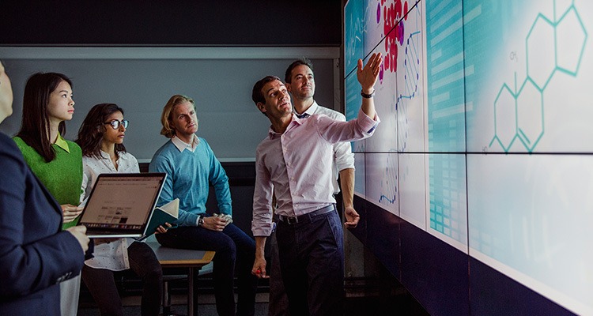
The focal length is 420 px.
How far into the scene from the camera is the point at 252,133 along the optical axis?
4.36 m

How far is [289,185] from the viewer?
201 centimetres

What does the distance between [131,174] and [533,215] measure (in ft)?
4.22

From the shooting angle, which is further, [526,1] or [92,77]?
[92,77]

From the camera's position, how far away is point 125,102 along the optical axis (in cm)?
425

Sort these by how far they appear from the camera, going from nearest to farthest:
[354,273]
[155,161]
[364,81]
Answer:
[364,81] < [155,161] < [354,273]

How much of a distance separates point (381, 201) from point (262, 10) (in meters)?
2.54

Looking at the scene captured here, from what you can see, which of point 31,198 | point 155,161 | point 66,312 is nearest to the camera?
point 31,198

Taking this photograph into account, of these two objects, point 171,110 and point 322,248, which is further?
point 171,110

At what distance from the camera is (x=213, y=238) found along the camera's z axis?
2867 millimetres

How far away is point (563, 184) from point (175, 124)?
8.52 feet

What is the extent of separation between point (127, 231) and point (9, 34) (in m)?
3.92

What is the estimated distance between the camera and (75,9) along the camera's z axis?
13.7 ft

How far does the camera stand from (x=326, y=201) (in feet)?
6.50

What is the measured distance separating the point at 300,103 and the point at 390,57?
25.7 inches

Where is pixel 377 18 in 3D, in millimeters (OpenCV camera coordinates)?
(513, -883, 2682)

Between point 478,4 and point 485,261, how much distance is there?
33.6 inches

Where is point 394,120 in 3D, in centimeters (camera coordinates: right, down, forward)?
(55, -21, 237)

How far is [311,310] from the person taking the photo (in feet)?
6.33

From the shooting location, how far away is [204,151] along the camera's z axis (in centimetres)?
321

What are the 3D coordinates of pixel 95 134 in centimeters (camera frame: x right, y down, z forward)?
(-135, -16, 284)

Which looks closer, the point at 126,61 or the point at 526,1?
the point at 526,1

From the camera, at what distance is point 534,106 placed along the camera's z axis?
113cm
